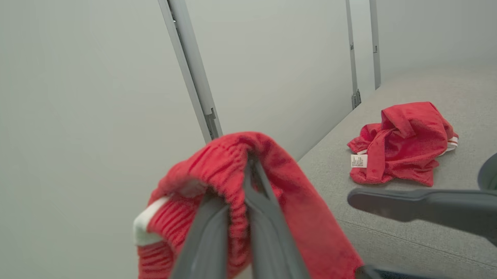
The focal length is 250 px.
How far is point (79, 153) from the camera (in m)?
0.51
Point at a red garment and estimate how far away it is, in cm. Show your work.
Position in the image: (403, 141)
Opposite edges: (401, 178), (404, 104)
Span in pixels = √((404 − 401)² + (178 − 104)²) = 74 px
Real span ≈ 13.2 cm
Depth = focal length × real span / span in pixels = 250 × 13.2 / 74 = 44.6 cm
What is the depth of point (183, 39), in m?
0.66
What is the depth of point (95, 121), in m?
0.52
